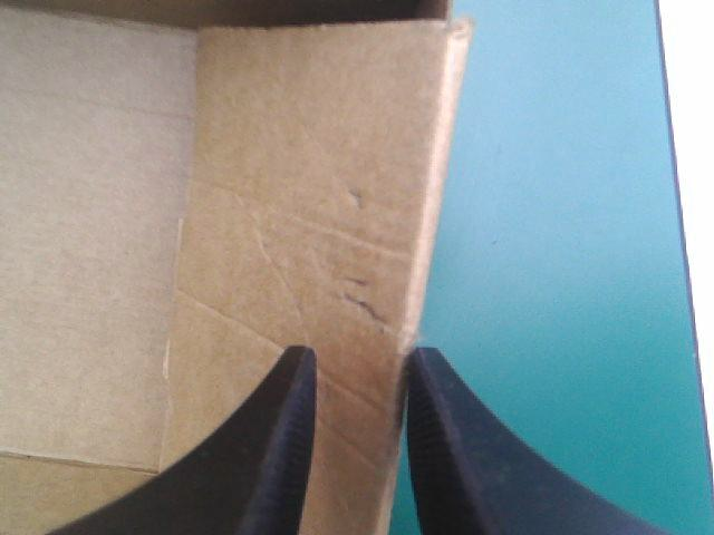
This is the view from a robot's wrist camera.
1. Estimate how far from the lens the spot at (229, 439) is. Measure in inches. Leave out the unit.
3.2
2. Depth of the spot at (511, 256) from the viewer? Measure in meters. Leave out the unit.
0.232
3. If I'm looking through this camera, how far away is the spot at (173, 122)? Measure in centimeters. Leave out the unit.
21.0
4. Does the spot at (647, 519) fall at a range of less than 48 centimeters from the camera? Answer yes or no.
yes
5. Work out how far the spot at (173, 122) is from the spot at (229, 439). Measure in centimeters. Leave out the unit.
15.7
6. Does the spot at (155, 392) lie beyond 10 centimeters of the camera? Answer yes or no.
yes
